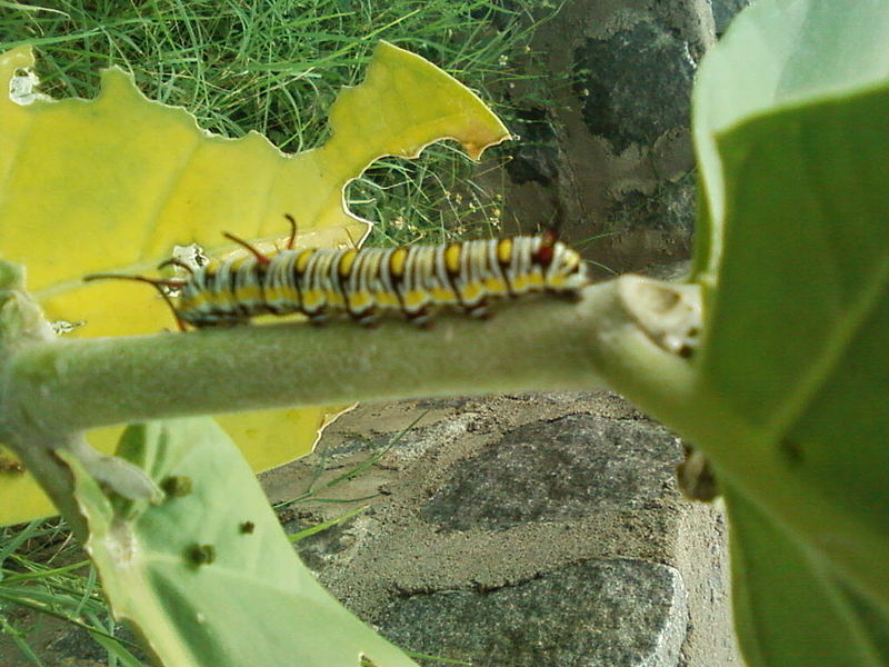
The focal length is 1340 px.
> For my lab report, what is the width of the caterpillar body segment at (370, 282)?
0.6 cm
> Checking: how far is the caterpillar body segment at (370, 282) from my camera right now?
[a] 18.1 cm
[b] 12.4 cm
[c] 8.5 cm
b
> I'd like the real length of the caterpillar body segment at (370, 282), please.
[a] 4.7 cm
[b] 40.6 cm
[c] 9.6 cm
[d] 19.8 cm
a
